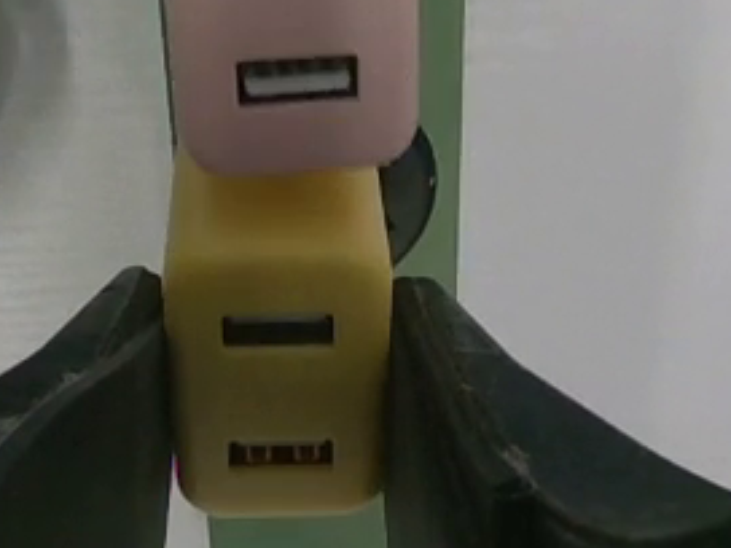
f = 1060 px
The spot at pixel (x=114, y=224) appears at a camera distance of 19.4 cm.
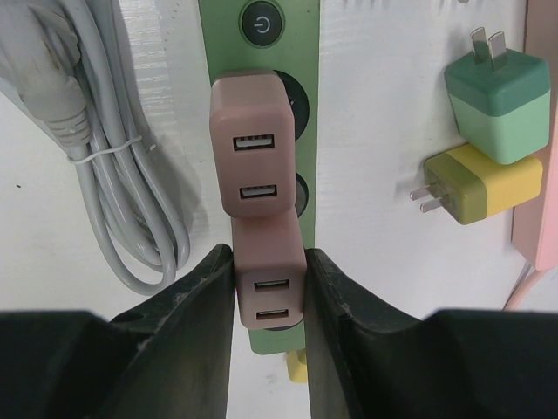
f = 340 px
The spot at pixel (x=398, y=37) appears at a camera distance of 16.5 cm.
